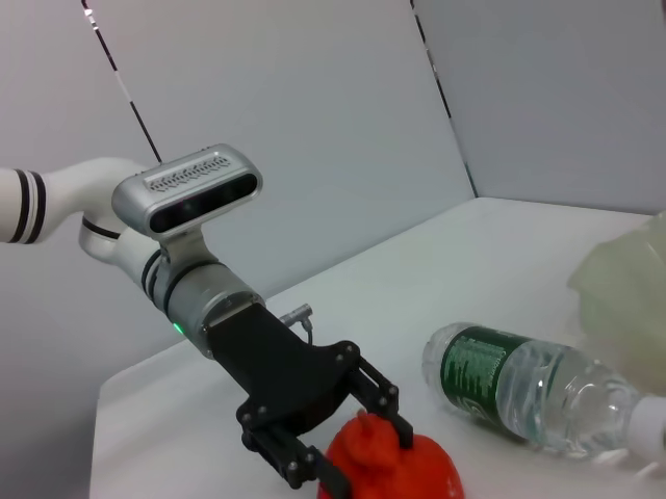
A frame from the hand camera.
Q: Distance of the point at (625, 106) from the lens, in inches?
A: 24.2 in
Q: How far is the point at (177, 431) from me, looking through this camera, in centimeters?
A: 59.6 cm
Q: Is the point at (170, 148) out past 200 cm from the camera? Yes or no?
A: no
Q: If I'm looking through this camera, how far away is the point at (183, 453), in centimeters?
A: 55.2 cm
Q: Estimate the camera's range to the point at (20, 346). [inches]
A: 31.6 in
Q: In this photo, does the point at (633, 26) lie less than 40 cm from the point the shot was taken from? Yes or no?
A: no
